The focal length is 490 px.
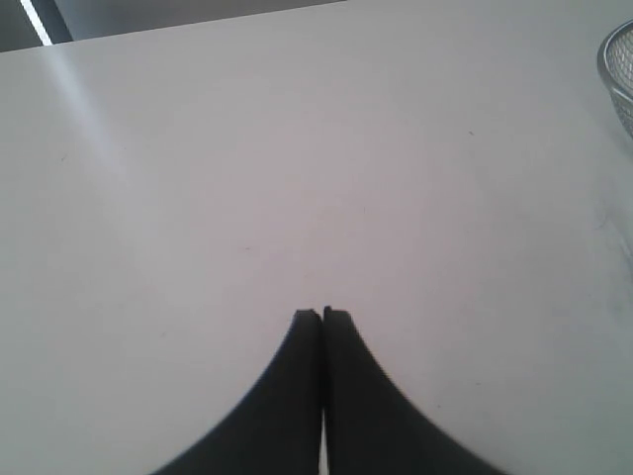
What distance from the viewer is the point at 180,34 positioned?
648mm

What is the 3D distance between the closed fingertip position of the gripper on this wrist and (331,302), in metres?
0.165

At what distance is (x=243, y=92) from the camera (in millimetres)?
499

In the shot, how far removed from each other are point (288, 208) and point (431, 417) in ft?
0.574

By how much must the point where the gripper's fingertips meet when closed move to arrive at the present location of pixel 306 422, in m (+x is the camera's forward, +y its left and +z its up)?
(-0.047, 0.003, 0.001)

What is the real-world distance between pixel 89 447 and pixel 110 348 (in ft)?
0.183

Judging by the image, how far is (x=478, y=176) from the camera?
13.97 inches

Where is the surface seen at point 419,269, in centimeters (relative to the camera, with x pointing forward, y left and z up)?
(29.5, -6.4, -3.3)

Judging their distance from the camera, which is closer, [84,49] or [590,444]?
[590,444]

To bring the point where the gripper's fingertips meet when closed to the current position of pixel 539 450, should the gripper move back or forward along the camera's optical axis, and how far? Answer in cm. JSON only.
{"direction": "forward", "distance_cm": 9.2}

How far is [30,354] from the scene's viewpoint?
0.915 ft

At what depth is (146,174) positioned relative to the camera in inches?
15.93

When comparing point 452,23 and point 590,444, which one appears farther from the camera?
point 452,23

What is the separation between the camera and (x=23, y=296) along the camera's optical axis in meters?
0.314

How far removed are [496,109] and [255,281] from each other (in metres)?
0.261

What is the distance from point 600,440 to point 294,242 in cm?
19.4

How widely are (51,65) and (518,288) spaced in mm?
600

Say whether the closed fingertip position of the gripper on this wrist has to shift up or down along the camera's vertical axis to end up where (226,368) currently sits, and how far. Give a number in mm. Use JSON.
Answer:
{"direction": "down", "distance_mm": 49}

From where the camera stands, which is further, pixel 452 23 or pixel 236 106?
pixel 452 23

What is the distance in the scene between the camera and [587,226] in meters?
0.307

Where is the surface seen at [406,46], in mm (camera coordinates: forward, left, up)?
(540, -101, 187)

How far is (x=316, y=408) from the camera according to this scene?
3.34 inches

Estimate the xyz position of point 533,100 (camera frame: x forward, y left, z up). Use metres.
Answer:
(0.424, -0.189, 0.099)

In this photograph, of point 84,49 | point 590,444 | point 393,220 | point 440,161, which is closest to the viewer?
point 590,444

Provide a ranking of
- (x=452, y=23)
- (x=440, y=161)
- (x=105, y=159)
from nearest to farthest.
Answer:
(x=440, y=161) → (x=105, y=159) → (x=452, y=23)

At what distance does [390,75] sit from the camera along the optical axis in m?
0.491

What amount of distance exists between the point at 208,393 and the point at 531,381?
0.159 meters
